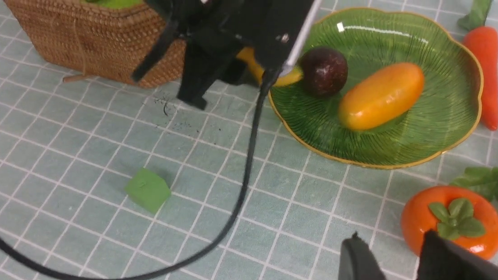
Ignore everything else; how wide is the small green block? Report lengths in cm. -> 4.9 cm.
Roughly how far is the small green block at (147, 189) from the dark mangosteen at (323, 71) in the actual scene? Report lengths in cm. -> 25.4 cm.
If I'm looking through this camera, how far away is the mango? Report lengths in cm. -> 46.1 cm.
